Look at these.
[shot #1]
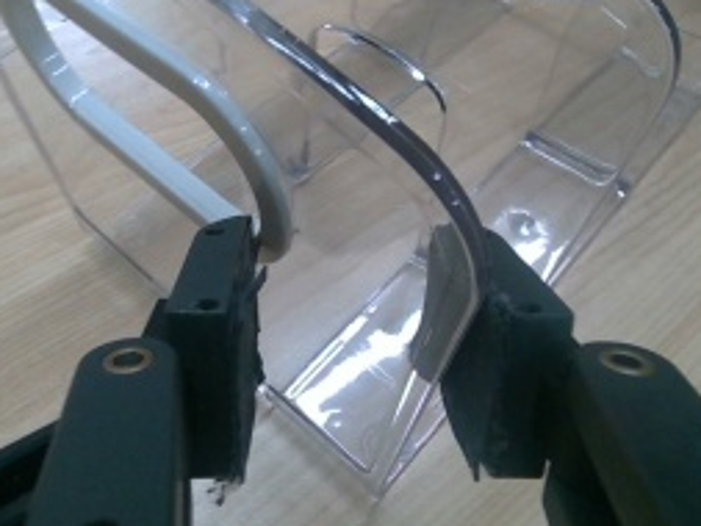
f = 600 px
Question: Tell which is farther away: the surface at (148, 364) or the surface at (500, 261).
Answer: surface at (500, 261)

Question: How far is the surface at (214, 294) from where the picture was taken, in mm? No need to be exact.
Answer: 84

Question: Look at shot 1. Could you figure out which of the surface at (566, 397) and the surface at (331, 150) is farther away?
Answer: surface at (331, 150)

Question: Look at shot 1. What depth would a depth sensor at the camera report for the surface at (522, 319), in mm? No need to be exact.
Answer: 81

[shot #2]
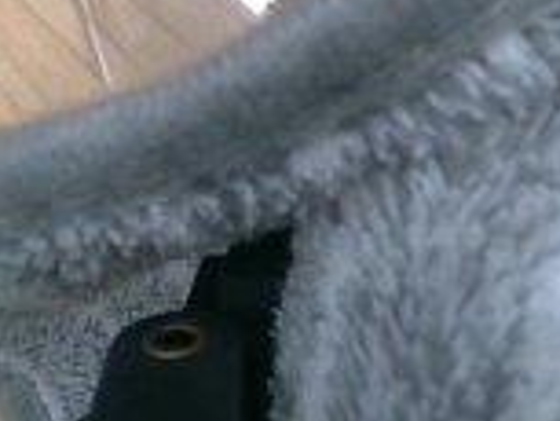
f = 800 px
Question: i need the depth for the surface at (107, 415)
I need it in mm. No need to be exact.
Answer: 67

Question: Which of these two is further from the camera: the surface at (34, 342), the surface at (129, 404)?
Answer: surface at (34, 342)

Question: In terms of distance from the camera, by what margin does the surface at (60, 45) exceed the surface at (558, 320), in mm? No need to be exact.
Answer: 79

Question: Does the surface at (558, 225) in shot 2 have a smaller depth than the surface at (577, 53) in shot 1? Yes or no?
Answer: Yes.

